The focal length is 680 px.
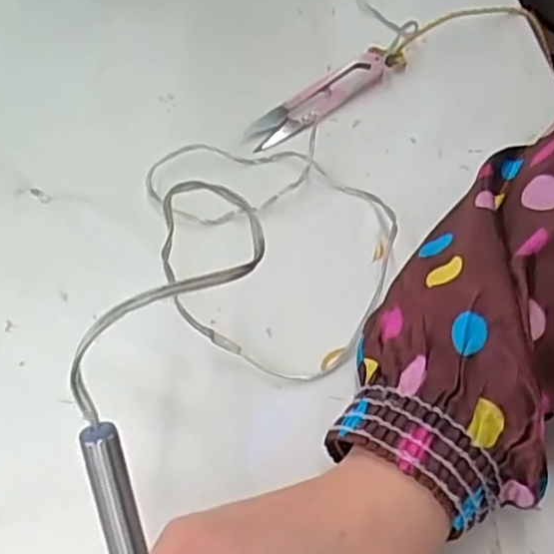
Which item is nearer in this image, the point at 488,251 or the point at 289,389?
the point at 488,251

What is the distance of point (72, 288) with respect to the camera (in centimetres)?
35.7

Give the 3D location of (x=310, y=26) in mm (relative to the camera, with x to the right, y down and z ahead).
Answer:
(26, -189, 506)

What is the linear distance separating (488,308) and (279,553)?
0.106m

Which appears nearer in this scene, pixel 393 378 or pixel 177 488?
pixel 393 378

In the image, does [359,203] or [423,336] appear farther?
[359,203]

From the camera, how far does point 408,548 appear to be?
0.208m

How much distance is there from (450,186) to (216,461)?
191 millimetres

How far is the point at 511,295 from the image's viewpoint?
0.757 feet

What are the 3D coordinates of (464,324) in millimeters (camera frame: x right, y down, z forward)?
(65, 17, 230)

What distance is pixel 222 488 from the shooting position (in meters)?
0.280

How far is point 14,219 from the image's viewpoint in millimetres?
392

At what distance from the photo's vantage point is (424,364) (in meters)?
0.236

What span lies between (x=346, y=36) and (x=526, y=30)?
0.130m

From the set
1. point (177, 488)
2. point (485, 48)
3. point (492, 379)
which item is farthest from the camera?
point (485, 48)

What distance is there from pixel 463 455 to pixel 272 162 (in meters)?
0.225

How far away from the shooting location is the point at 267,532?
0.194 m

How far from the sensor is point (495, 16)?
0.440 m

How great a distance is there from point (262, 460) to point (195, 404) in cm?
3.9

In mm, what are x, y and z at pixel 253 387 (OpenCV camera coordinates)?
(-10, 49, 300)

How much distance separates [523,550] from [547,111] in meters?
0.254

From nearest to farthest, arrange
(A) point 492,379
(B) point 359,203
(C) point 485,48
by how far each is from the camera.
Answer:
(A) point 492,379
(B) point 359,203
(C) point 485,48

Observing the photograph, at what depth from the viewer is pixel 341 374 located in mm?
300
